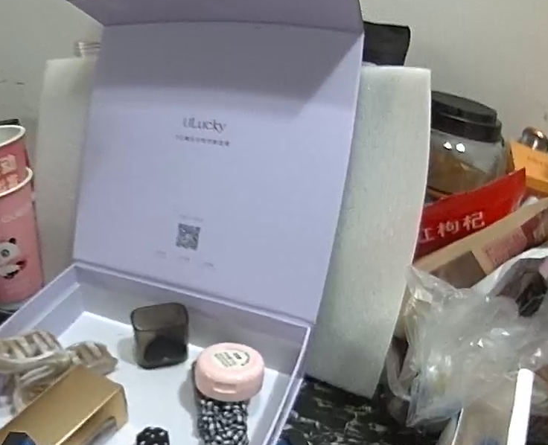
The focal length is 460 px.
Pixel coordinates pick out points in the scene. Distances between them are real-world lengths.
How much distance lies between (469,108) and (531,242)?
216mm

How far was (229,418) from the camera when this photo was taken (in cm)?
28.8

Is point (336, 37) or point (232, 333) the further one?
point (232, 333)

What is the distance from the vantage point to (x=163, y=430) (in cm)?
27.7

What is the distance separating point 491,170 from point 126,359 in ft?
1.392

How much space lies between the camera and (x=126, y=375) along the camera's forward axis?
1.129 ft

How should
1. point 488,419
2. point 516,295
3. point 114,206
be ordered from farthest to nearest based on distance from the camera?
point 114,206, point 516,295, point 488,419

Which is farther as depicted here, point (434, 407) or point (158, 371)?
point (158, 371)

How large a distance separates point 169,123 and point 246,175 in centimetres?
7.8

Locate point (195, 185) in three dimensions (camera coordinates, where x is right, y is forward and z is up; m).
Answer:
(-0.060, 0.355, 0.029)

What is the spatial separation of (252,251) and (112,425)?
165mm

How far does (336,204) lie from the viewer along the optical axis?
1.084 feet

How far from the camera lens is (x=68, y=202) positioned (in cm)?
39.4

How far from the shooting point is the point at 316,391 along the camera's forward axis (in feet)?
1.172

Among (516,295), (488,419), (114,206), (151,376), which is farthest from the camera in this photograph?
(114,206)

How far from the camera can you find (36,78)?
1.823ft

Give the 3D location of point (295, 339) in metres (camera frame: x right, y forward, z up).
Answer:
(0.018, 0.346, -0.089)

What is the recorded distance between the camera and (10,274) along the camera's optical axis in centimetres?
38.4

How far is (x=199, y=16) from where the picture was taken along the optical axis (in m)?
0.341

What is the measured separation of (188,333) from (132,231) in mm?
99

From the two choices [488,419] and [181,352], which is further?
[181,352]

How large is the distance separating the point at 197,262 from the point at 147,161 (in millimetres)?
93

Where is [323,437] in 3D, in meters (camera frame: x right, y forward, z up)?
(0.043, 0.317, -0.157)
